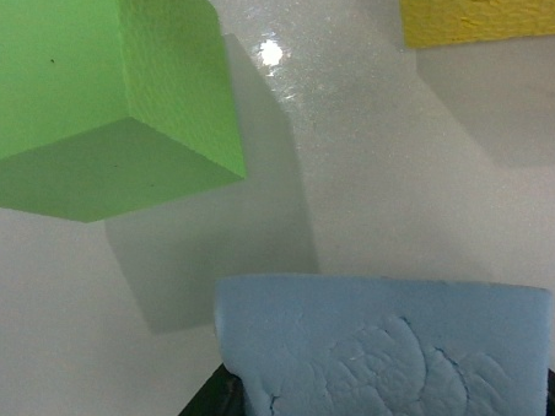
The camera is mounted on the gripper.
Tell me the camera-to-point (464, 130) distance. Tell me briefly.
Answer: Depth: 148 millimetres.
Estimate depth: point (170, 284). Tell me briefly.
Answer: Somewhere near 172 millimetres.
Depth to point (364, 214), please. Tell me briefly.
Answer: It's about 155 millimetres away.
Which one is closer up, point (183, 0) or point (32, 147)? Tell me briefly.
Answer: Point (32, 147) is nearer.
